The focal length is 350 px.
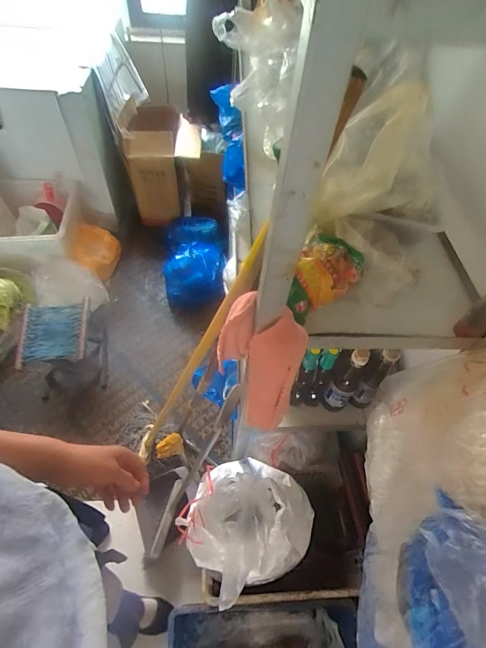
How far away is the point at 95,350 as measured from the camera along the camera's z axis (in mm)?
1603

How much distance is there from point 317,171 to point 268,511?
2.352 ft

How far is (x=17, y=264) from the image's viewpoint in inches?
62.22

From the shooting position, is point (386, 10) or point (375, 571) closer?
point (386, 10)

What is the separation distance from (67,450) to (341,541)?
0.97 metres

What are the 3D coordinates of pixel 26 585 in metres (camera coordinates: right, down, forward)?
(-0.158, 0.191, 0.256)

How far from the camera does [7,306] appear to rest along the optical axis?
1447 mm

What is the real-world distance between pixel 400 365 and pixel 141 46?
2.27 metres

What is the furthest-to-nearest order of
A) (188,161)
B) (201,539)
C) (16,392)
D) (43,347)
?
1. (188,161)
2. (16,392)
3. (43,347)
4. (201,539)

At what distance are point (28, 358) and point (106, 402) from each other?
1.391 feet

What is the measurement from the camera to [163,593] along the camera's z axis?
3.635 feet

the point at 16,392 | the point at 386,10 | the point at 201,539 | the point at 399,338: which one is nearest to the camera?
the point at 386,10

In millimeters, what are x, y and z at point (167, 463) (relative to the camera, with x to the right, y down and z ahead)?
(-271, 502, 1264)

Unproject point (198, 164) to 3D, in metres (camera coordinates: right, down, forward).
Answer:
(-0.222, -0.804, 1.766)

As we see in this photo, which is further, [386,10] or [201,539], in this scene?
[201,539]

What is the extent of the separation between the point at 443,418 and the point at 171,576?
1.07 m

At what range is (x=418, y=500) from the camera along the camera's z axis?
0.52 m

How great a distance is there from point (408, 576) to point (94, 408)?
1447 mm

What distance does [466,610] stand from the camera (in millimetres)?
338

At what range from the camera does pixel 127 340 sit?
1.70 metres

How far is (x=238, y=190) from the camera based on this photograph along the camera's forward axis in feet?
4.21

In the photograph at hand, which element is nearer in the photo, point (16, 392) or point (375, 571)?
point (375, 571)

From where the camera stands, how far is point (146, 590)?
3.678 ft
